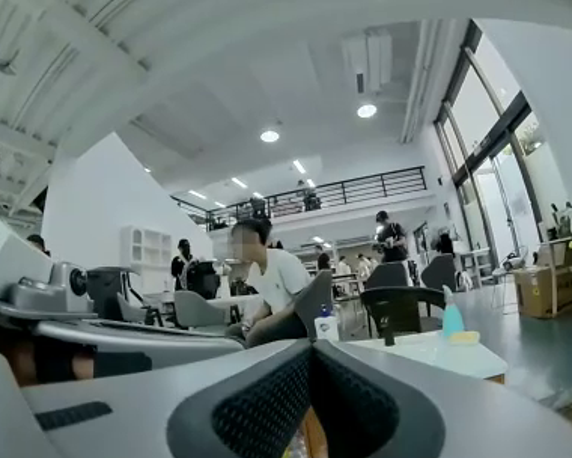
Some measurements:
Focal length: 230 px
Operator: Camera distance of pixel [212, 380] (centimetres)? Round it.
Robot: Roughly 7 cm.
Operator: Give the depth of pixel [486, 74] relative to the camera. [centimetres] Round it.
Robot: Roughly 246 cm.
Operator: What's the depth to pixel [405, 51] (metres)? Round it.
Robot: Roughly 3.67 m.
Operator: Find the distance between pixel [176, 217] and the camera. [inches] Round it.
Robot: Roughly 187 in.
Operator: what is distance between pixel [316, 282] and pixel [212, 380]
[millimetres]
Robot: Roughly 1229 mm.
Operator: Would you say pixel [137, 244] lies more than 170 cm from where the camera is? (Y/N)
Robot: Y.
